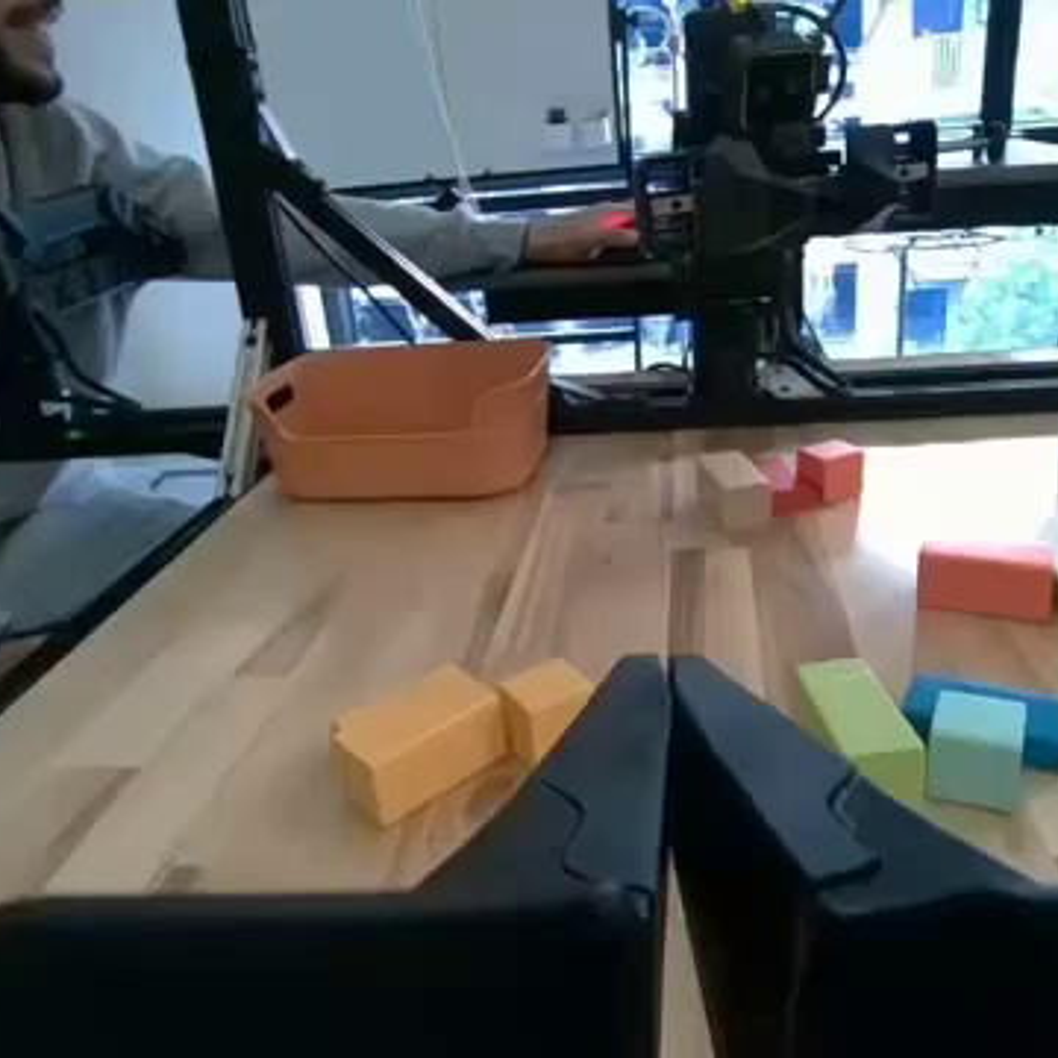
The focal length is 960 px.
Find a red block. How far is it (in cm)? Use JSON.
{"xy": [980, 577], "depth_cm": 45.3}
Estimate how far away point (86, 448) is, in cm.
81.5
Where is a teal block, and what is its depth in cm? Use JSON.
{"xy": [980, 730], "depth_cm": 33.2}
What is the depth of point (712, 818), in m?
0.078
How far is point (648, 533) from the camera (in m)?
0.575
